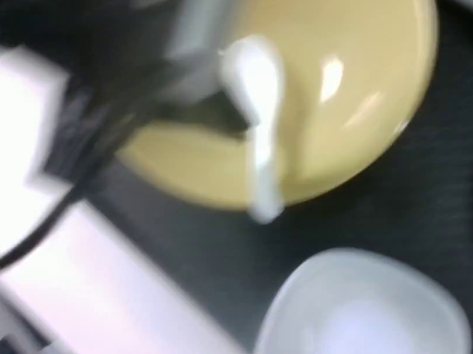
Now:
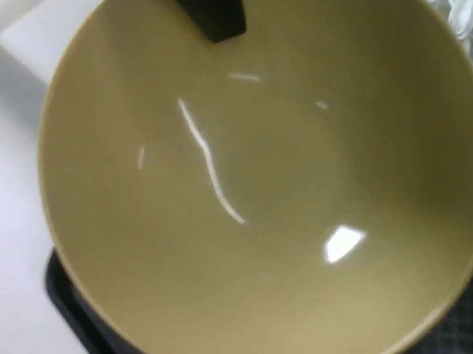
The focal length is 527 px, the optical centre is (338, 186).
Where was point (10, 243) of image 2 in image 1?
[27, 156]
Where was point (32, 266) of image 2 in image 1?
hidden
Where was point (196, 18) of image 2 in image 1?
out of view
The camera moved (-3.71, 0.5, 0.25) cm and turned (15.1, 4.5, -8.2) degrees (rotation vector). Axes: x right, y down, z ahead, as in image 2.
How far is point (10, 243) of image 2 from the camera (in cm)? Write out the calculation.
In image 1: (27, 156)
Lens distortion: small
With the camera's turn undone = (27, 156) rotated by (-15.1, -4.5, 8.2) degrees = (-37, 248)
Disparity in x = -37 - 10 = -47 px
Pixels from centre = -37 - 338 = -375 px
Depth = (focal length * move right - pixels from centre * move ahead) / disparity = (527 * (-3.71) - (-375) * 0.25) / (-47) = (-1955.17 - (-93.75)) / (-47) = -1861.42 / (-47) = 39.6 cm
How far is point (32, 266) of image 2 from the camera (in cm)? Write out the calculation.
In image 1: hidden, so can't triangulate
Estimated depth ≈ 39.3 cm
